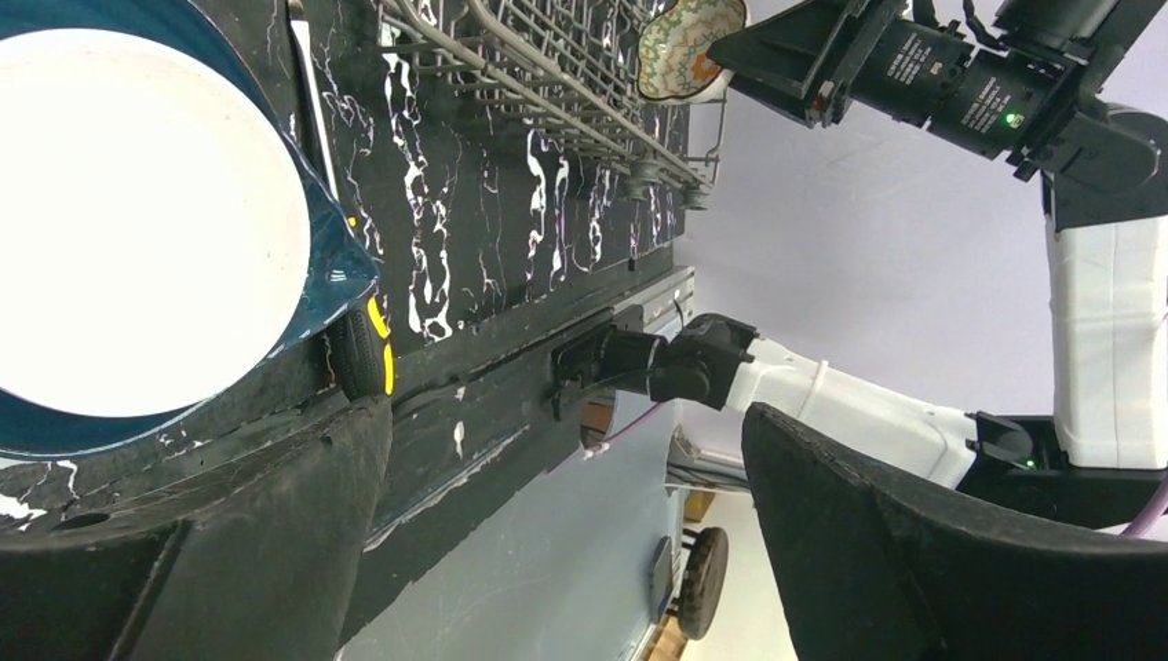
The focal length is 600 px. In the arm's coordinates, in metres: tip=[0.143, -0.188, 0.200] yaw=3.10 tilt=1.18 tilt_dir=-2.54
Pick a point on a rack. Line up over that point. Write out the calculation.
Rack: at (537, 55)
Spot straight below the gripper: (236, 337)
Gap right in the image ≈ 0.136 m
Gap up in the image ≈ 0.105 m
Image right, in the arm's axes = (cos(yaw), sin(yaw)) = (cos(3.10), sin(3.10)) = (-0.999, 0.042)
Image up, in the arm's axes = (-sin(yaw), cos(yaw)) = (-0.042, -0.999)
Move = gap right * image right + gap up * image up = 0.136 * (-0.999, 0.042) + 0.105 * (-0.042, -0.999) = (-0.140, -0.099) m
Target = tip + move = (0.143, -0.188) + (-0.140, -0.099) = (0.003, -0.287) m
Length of the move = sqrt((-0.140)^2 + (-0.099)^2) = 0.171 m
Lined up before moving (within 0.02 m)? 0.171 >= 0.02, so no
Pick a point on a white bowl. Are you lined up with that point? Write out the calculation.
White bowl: at (156, 234)
Spot straight below the gripper: (236, 337)
Gap right in the image ≈ -0.020 m
Gap up in the image ≈ 0.037 m
Image right, in the arm's axes = (cos(yaw), sin(yaw)) = (cos(3.10), sin(3.10)) = (-0.999, 0.042)
Image up, in the arm's axes = (-sin(yaw), cos(yaw)) = (-0.042, -0.999)
Move = gap right * image right + gap up * image up = -0.020 * (-0.999, 0.042) + 0.037 * (-0.042, -0.999) = (0.018, -0.038) m
Target = tip + move = (0.143, -0.188) + (0.018, -0.038) = (0.161, -0.226) m
Length of the move = sqrt(0.018^2 + (-0.038)^2) = 0.042 m
Lined up (within 0.02 m)? 0.042 >= 0.02, so no
